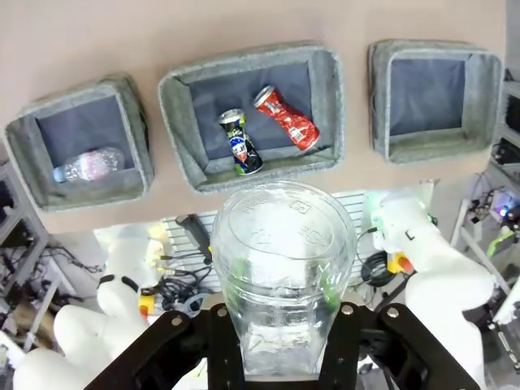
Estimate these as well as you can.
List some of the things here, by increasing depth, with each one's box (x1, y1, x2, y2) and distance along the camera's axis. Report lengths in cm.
- gray fabric bin: [158, 42, 345, 193], 48.7 cm
- gray fabric bin: [5, 76, 154, 211], 48.7 cm
- clear plastic bottle: [53, 147, 124, 183], 49.6 cm
- red crushed can: [254, 85, 319, 151], 50.2 cm
- black crushed can: [219, 109, 263, 176], 51.8 cm
- gray fabric bin: [369, 41, 503, 164], 52.1 cm

